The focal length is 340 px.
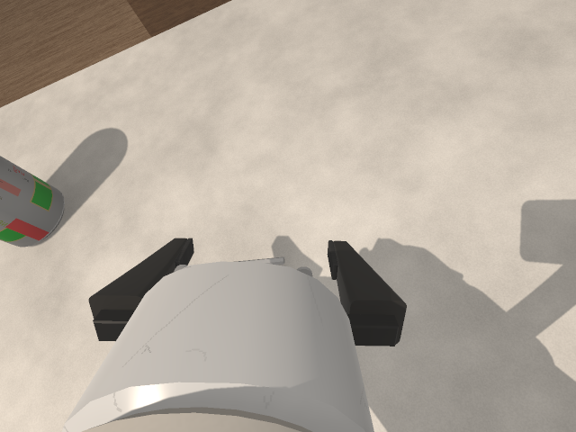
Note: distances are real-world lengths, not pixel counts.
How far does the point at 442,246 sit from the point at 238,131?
0.548ft

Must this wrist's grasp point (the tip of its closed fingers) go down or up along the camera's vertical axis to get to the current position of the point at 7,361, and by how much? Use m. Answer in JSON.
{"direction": "down", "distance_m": 0.084}

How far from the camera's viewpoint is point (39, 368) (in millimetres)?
218

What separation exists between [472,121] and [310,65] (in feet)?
0.430

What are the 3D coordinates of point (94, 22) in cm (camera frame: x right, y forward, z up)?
(-126.5, 221.1, 126.5)

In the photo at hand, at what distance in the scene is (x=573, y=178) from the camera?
0.614ft

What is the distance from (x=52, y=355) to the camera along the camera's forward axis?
0.220m

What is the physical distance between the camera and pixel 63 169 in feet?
0.967

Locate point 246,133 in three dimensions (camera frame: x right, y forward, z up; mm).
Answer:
(-32, 261, 64)

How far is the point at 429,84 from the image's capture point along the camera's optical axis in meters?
0.238

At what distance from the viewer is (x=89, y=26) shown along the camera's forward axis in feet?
7.244

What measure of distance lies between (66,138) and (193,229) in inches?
7.07

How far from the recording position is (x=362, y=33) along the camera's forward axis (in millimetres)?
276

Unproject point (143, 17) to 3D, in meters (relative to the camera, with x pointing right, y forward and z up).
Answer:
(-0.609, 1.422, 0.837)

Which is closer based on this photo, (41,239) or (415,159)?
(415,159)

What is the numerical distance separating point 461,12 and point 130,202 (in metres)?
0.294

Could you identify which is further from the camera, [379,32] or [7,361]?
[379,32]

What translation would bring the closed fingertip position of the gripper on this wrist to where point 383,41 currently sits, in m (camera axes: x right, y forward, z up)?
(0.088, 0.113, 0.151)

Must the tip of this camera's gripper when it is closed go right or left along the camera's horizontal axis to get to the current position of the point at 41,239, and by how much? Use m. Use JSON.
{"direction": "left", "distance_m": 0.177}

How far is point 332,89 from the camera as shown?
0.847 ft

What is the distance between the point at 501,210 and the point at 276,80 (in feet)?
0.623

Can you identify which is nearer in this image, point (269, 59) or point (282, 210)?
point (282, 210)

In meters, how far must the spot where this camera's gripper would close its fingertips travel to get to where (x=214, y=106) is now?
0.173

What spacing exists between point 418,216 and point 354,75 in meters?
0.126

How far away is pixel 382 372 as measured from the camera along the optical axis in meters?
0.170
